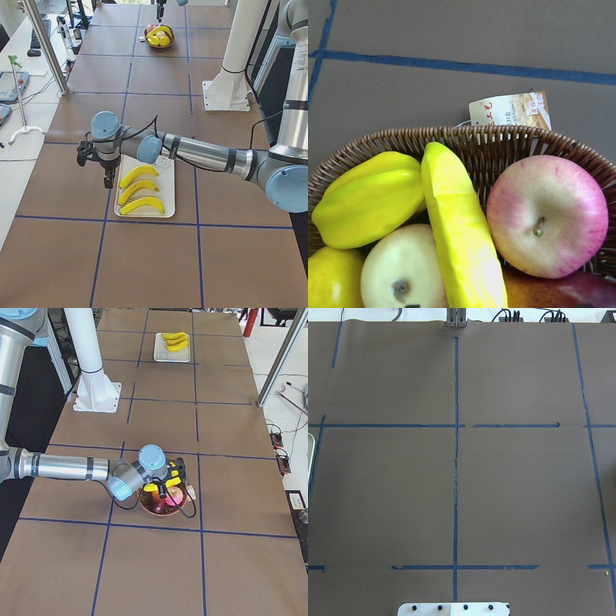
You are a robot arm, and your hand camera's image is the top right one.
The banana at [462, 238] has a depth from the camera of 18.6 cm.
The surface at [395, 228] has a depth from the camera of 22.6 cm.
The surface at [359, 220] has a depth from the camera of 22.7 cm.
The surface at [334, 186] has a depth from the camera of 25.0 cm.
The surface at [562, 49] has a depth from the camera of 27.7 cm.
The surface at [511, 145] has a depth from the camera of 24.4 cm.
